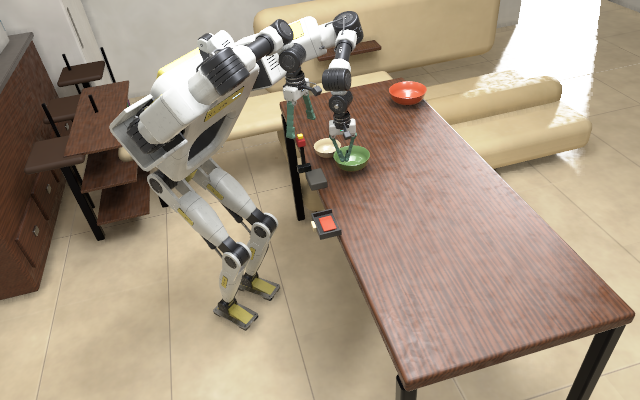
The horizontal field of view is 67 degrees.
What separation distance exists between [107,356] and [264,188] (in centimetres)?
141.6

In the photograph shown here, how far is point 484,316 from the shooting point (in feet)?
4.593

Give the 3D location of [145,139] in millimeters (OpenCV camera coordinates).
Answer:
(-538, -186, 1494)

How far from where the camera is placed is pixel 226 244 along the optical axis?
2.052m

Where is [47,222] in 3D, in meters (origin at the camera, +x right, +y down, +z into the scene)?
(-1.700, 0.140, 3.026)

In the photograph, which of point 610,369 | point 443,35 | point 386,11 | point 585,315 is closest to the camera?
point 585,315

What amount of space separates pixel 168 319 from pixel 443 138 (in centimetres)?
162.3

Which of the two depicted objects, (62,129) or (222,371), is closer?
(222,371)

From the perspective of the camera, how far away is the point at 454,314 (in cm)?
141.4

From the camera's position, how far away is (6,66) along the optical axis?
2.981 m

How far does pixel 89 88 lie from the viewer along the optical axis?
317.5 centimetres

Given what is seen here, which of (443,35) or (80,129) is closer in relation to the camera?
(80,129)

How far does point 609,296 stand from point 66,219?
308.8 cm

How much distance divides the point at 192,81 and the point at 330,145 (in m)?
0.900

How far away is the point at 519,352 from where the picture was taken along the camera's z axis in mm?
1318

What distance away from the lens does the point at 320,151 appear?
2127 millimetres

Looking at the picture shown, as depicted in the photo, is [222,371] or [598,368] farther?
[222,371]

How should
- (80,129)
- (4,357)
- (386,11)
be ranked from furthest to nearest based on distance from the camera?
1. (386,11)
2. (80,129)
3. (4,357)

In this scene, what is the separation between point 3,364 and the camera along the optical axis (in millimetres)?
2349

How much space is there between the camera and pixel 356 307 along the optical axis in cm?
243.6

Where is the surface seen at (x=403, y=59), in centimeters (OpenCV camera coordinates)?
(65.6, -110.3, 380.8)

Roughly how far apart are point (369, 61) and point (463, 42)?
0.790 meters

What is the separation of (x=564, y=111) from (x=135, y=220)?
2.900 meters
